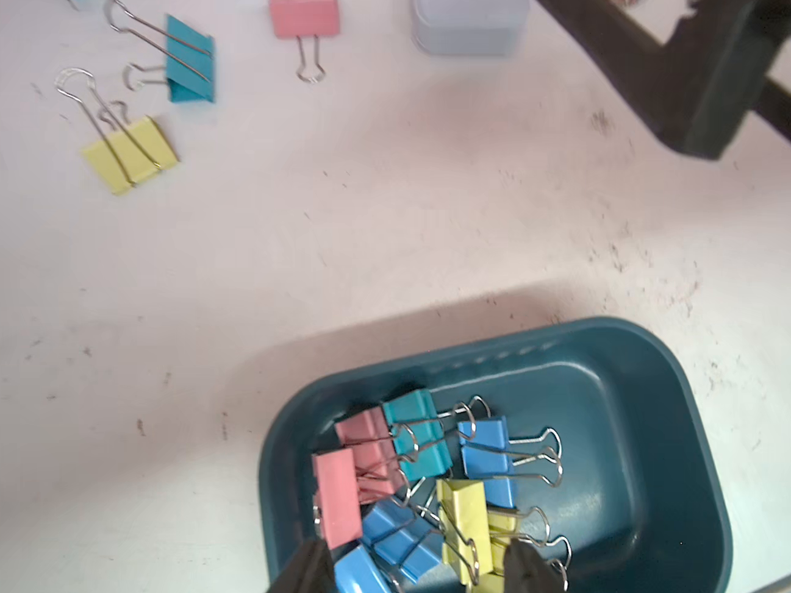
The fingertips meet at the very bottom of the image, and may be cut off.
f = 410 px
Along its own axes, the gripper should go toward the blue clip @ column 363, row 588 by 2.7 centimeters to the left and 14.0 centimeters down.
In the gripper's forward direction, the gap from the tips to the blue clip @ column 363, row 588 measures 8.6 centimeters.
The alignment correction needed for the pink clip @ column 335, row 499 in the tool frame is 4.5 centimeters to the left and 10.4 centimeters down.
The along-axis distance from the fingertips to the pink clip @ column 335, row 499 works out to 11.3 centimeters.
